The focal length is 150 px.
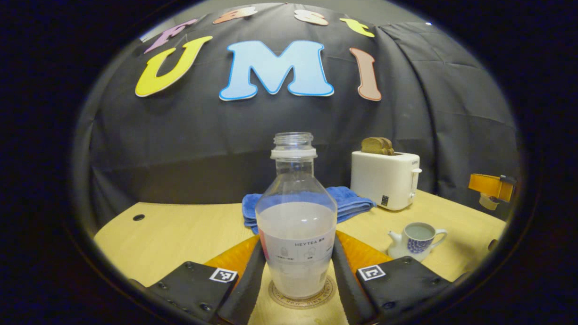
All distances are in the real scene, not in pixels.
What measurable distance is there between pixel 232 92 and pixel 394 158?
0.544 metres

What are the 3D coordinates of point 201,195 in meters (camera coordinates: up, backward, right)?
(-0.134, -0.475, -0.322)

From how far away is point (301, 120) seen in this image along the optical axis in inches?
19.54

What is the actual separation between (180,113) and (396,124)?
0.831 meters

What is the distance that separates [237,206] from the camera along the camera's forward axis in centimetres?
46.4

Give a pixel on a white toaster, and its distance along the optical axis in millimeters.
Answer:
(386,179), 338 millimeters

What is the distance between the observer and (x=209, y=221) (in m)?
0.350

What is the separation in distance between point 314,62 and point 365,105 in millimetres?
278

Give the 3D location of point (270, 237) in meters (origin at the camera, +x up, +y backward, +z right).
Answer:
(-0.057, -0.090, -0.013)

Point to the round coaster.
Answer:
(300,298)

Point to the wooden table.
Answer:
[170,234]

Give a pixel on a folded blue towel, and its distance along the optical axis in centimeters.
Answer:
(350, 203), 34.4 centimeters

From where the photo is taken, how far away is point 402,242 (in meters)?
0.142

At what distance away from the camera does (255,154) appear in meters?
0.490

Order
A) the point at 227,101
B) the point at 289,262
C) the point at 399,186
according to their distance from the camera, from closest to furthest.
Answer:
1. the point at 289,262
2. the point at 399,186
3. the point at 227,101

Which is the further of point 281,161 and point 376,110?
point 376,110

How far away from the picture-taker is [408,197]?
30.8 centimetres

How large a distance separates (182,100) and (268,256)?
612mm

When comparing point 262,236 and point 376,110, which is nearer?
point 262,236

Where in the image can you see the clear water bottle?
(296,220)

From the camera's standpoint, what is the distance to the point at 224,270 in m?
0.060

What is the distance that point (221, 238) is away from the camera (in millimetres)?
274
